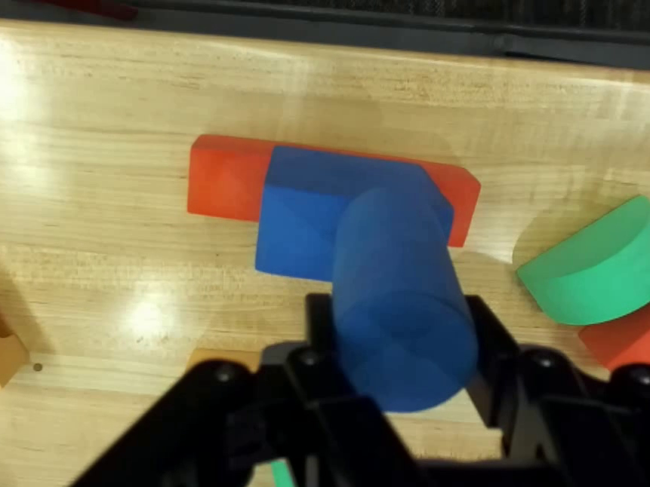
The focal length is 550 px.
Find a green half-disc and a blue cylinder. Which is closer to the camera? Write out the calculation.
Green half-disc: pixel (605, 270), depth ~ 29.2 cm
Blue cylinder: pixel (404, 323), depth ~ 14.0 cm
Comparison: 14.0 < 29.2
Closer: blue cylinder
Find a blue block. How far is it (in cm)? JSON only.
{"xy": [316, 179], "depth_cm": 22.5}
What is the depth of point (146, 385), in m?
0.39
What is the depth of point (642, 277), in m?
0.29
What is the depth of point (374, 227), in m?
0.17
